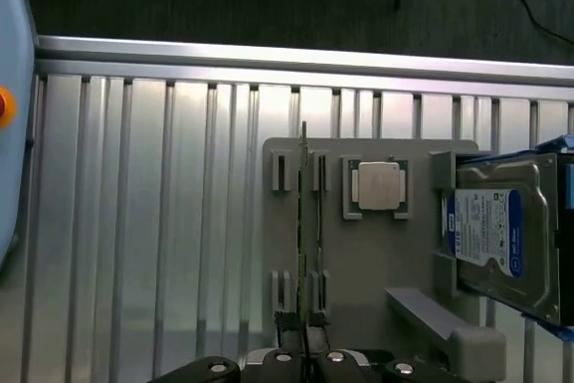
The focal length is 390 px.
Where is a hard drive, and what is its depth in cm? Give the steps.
Position in the image: (515, 239)
Edges: (515, 156), (519, 311)
Span in pixels = √((519 − 515)² + (311 − 156)²) = 155 px
Real span ≈ 10.3 cm
Distance = focal length × real span / span in pixels = 390 × 10.3 / 155 = 25.9 cm
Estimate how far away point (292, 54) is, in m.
0.379
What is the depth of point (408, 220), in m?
0.370
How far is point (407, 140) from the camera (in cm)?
37.4
